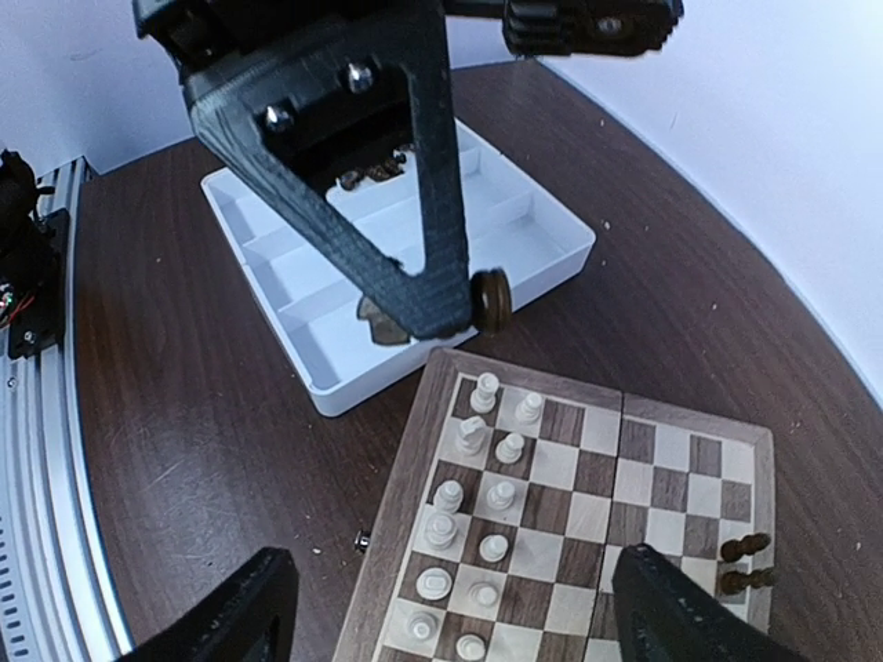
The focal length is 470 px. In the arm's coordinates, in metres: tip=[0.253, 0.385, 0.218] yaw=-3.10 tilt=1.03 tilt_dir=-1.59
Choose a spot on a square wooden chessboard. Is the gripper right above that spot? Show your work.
Square wooden chessboard: at (617, 469)
Where the gripper would land: (430, 600)
Gap right in the image ≈ 0.125 m
Gap up in the image ≈ 0.080 m
Image right, in the arm's axes = (cos(yaw), sin(yaw)) = (cos(-3.10), sin(-3.10)) = (-0.999, -0.042)
Image up, in the arm's axes = (-sin(yaw), cos(yaw)) = (0.042, -0.999)
Move = gap right × image right + gap up × image up = 0.125 × (-0.999, -0.042) + 0.080 × (0.042, -0.999) = (-0.122, -0.085) m
Target = tip + move = (0.253, 0.385) + (-0.122, -0.085) = (0.131, 0.300) m
Length of the move = √((-0.122)² + (-0.085)²) = 0.149 m
Lined up (within 0.02 m)? 0.149 ≥ 0.02, so no
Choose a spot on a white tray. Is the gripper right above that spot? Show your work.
White tray: at (522, 231)
Where the gripper would land: (430, 600)
Gap right in the image ≈ 0.085 m
Gap up in the image ≈ 0.316 m
Image right, in the arm's axes = (cos(yaw), sin(yaw)) = (cos(-3.10), sin(-3.10)) = (-0.999, -0.042)
Image up, in the arm's axes = (-sin(yaw), cos(yaw)) = (0.042, -0.999)
Move = gap right × image right + gap up × image up = 0.085 × (-0.999, -0.042) + 0.316 × (0.042, -0.999) = (-0.072, -0.319) m
Target = tip + move = (0.253, 0.385) + (-0.072, -0.319) = (0.181, 0.066) m
Length of the move = √((-0.072)² + (-0.319)²) = 0.327 m
Lined up (within 0.02 m)? 0.327 ≥ 0.02, so no
